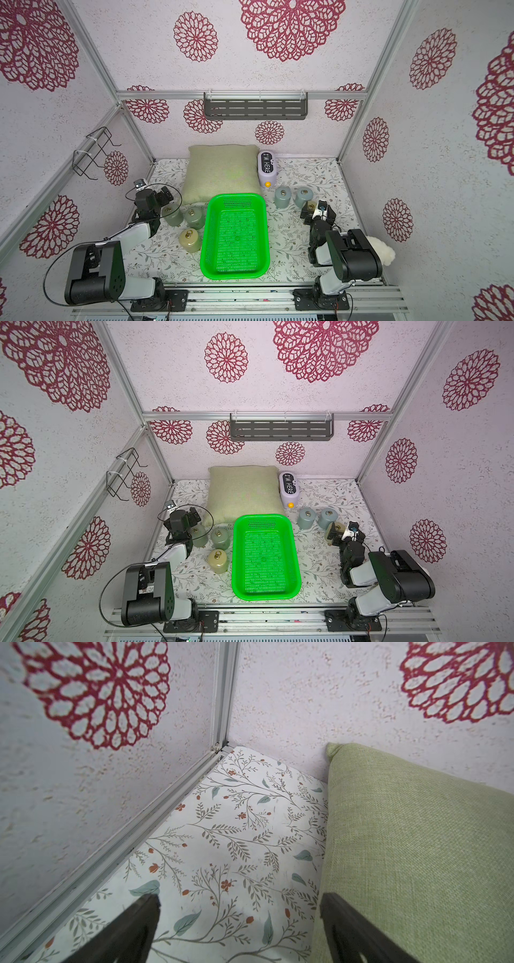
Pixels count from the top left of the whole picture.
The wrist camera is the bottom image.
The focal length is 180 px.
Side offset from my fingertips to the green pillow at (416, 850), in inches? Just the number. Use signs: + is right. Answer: +6.5
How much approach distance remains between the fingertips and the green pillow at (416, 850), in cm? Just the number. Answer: 7.0
